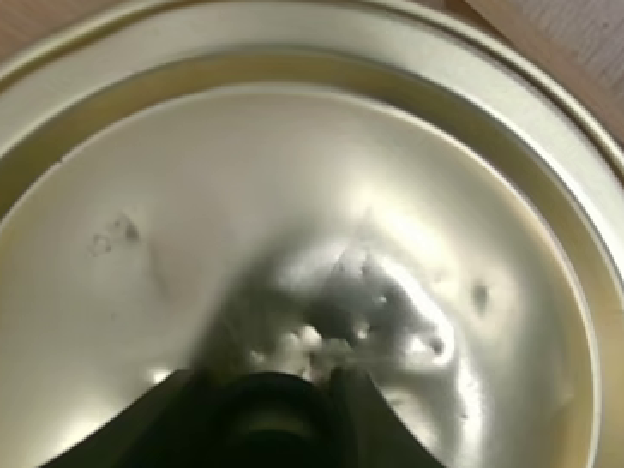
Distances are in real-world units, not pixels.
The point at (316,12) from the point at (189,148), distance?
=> roughly 36 mm
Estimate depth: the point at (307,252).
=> roughly 136 mm
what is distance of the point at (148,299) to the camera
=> roughly 137 mm
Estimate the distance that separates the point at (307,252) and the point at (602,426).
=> roughly 73 mm
